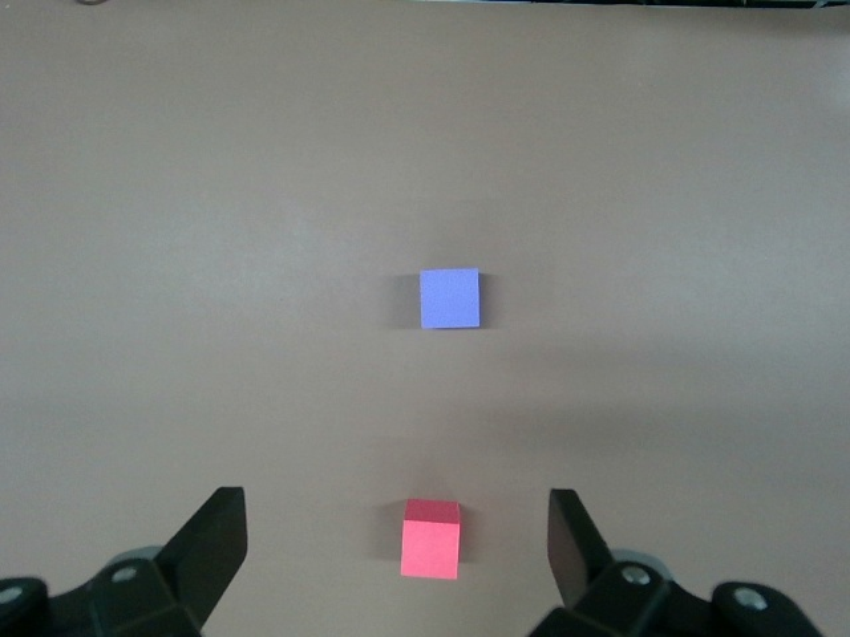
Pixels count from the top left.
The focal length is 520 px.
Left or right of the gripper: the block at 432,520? Right
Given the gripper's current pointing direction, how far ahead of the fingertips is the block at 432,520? 374 mm
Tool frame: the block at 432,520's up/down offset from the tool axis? Down 183 mm
